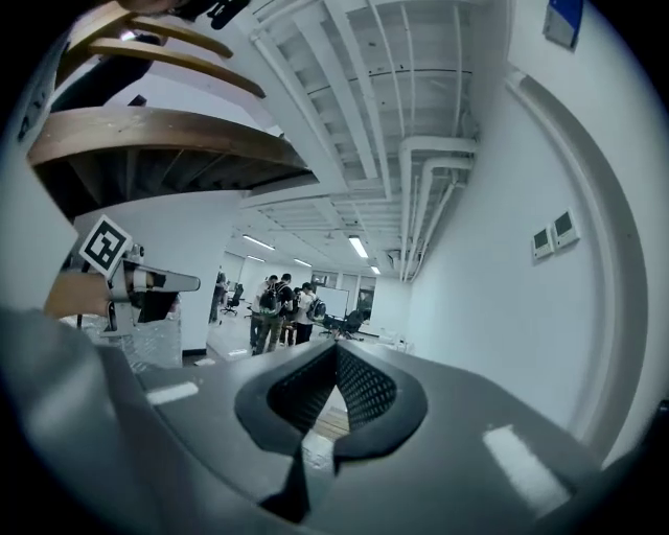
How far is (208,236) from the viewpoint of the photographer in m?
1.60

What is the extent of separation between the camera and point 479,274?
699 millimetres

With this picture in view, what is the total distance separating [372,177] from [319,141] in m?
0.50

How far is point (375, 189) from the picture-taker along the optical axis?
1441 millimetres

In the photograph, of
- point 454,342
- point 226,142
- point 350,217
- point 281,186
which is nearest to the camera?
point 226,142

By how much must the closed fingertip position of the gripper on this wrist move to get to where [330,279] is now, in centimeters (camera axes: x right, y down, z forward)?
(-23.3, 32.0, 391.0)

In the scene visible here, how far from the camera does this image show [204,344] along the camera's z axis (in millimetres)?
1610

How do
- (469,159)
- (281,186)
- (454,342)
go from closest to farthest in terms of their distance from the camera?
(469,159) → (454,342) → (281,186)

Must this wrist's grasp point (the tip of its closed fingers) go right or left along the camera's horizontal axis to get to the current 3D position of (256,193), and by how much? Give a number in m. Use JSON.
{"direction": "left", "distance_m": 1.099}

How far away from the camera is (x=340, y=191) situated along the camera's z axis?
1531 millimetres

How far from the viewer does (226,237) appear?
6.027 feet

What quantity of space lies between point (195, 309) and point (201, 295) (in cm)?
19.7

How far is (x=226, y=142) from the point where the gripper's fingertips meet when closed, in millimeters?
1009

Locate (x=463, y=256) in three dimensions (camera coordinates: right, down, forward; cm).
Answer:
(87.5, -6.0, 95.3)

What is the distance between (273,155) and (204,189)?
119.5 centimetres

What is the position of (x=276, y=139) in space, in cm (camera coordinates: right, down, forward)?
(-43.9, -86.6, 87.4)

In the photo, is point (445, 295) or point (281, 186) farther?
point (281, 186)

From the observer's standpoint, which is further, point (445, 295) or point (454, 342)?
point (445, 295)

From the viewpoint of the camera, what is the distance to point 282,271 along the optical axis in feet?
13.35

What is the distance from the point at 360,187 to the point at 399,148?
660 millimetres

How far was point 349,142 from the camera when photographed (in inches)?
44.99

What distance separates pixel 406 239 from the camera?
80.21 inches

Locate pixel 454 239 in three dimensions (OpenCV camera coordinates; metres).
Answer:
(0.979, -0.217, 1.177)

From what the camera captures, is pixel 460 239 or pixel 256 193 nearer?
pixel 460 239

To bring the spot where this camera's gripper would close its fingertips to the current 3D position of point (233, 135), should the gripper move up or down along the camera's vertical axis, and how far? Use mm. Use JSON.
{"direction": "up", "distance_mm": 742}

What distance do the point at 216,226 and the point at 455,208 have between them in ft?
8.64

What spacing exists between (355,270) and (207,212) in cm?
309.9
